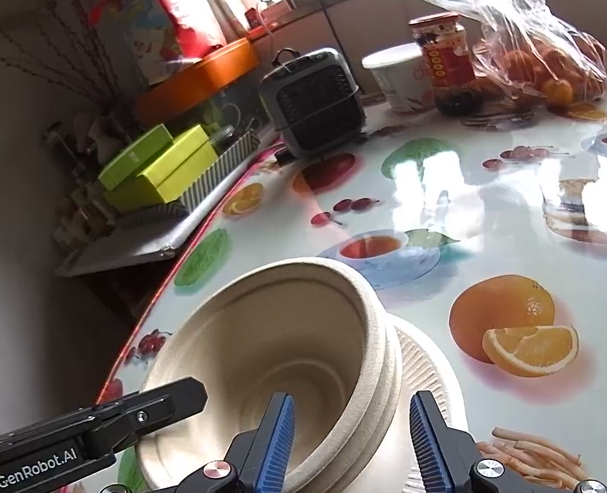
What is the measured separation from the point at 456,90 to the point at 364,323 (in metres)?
0.373

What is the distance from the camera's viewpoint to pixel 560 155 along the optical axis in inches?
10.26

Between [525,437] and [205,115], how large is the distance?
0.748 meters

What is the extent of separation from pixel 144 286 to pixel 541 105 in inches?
41.85

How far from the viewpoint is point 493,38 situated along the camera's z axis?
0.358 meters

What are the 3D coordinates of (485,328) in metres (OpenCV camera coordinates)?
(0.103, 0.044, 0.179)

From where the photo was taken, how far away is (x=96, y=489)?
22.6cm

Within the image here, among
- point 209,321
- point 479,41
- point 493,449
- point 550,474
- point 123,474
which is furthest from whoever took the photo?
point 479,41

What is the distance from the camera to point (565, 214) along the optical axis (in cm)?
20.9

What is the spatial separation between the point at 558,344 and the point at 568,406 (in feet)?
0.120

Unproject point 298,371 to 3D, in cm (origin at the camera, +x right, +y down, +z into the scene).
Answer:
(-0.3, 6.6, 18.0)

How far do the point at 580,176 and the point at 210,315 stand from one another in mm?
301

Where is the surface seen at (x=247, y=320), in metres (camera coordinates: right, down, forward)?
(-0.031, 0.040, 0.190)

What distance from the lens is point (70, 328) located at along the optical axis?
0.953m

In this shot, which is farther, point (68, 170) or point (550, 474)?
point (68, 170)

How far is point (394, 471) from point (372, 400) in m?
0.054

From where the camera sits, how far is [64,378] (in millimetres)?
902

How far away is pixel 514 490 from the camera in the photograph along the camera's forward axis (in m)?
0.052

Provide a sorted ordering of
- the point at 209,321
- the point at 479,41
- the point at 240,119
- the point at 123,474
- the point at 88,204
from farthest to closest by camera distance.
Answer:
the point at 88,204
the point at 240,119
the point at 479,41
the point at 123,474
the point at 209,321

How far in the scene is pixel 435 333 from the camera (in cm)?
19.4

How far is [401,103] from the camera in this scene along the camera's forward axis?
46.8 centimetres

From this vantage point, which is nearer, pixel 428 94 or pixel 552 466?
pixel 552 466

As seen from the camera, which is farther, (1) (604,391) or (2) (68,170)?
(2) (68,170)
